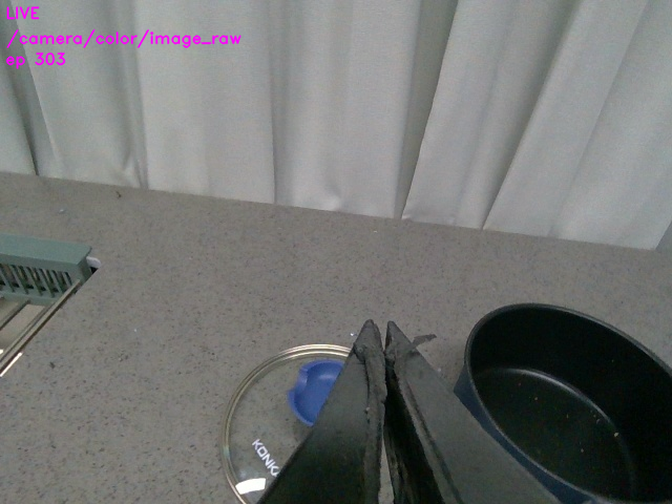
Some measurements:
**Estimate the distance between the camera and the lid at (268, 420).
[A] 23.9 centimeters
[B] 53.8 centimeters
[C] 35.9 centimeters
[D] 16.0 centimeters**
C

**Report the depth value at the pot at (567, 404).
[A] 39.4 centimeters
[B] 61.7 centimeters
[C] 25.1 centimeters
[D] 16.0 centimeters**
A

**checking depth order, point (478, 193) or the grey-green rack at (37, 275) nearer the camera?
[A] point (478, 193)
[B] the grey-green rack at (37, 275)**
B

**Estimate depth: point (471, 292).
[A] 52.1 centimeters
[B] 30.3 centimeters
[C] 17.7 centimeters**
A

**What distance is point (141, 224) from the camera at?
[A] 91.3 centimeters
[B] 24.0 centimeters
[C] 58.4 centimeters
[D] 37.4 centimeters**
C

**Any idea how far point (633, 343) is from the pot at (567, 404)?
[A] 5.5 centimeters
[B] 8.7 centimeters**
B

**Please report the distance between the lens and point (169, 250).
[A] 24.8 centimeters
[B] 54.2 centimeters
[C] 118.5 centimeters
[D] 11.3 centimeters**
B

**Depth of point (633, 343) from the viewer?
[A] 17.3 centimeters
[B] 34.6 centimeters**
B

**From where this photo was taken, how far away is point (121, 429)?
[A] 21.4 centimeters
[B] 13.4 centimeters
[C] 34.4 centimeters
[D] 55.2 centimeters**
C

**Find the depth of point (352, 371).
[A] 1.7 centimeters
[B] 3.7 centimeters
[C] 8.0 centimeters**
C

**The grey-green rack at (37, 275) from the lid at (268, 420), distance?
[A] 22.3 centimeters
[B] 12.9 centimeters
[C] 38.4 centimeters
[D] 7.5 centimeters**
C

